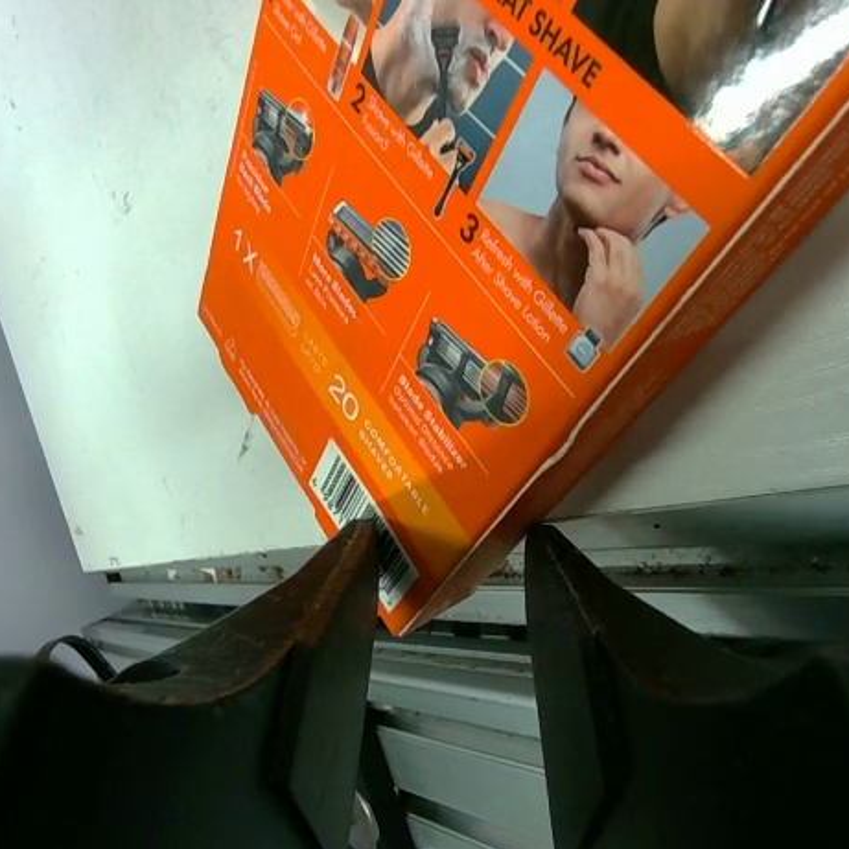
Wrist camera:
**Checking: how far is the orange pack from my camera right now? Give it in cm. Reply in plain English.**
Close to 10.4 cm.

